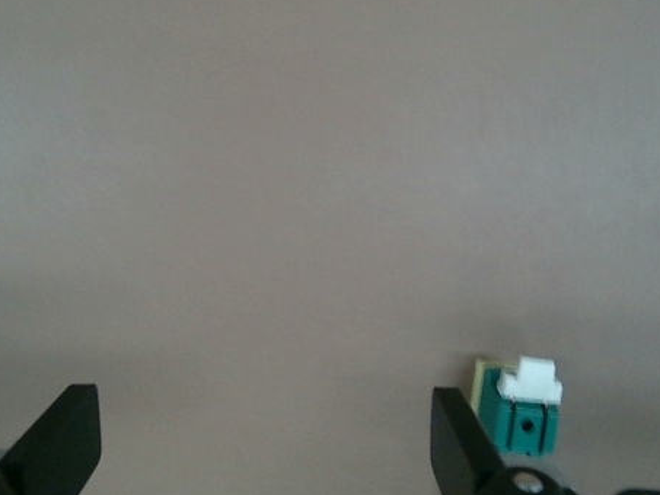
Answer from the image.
Along the approach vector, what's the offset from the TCP to the load switch at column 519, row 409? Reply in plain English.
=> I'd say 19.4 cm.
Is the load switch at column 519, row 409 left or right of the robot hand? Reply in plain English.
=> Pretty sure it's right.
